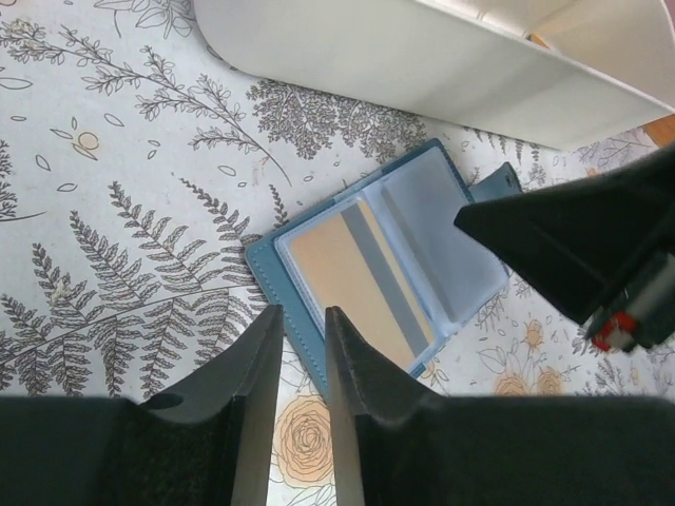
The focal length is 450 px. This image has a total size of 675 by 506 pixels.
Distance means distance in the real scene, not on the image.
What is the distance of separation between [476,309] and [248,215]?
147 mm

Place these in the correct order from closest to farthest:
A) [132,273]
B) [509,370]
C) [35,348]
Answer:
[35,348] < [132,273] < [509,370]

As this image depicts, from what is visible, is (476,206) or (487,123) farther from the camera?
(487,123)

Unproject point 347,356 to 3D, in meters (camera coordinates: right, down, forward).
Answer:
(0.002, 0.023, 0.099)

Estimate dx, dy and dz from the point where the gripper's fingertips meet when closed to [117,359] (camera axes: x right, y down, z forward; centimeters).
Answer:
(-7.2, 2.0, 1.8)

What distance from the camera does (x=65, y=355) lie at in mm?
157

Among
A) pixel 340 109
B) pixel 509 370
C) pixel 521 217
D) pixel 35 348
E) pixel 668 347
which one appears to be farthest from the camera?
pixel 668 347

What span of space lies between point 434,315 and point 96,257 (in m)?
0.170

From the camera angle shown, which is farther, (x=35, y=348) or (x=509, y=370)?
(x=509, y=370)

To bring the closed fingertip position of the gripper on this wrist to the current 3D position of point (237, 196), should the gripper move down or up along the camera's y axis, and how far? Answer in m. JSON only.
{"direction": "up", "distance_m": 0.046}

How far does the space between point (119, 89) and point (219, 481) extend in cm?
18.0

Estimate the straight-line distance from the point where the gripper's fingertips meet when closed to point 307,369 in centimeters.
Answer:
7.0

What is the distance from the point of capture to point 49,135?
16.7cm

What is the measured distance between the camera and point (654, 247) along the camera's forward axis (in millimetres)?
180

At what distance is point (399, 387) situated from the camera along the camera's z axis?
3.25 inches

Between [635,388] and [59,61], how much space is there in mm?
447

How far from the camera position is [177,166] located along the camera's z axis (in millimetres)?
194

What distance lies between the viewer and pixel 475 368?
276 millimetres

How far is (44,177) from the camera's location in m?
0.164

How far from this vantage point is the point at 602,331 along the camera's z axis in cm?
19.4

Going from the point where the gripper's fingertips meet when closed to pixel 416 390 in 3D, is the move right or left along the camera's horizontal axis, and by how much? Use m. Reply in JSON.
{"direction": "right", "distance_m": 0.025}

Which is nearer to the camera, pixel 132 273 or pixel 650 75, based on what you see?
pixel 132 273

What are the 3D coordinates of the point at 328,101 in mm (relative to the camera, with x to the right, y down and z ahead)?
(-5, -83, 250)

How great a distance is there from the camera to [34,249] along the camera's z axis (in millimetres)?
157

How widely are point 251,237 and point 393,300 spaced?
0.081 meters

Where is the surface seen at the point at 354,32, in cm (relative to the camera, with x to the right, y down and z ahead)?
(0.7, -9.4, 19.4)

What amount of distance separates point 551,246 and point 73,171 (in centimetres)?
20.8
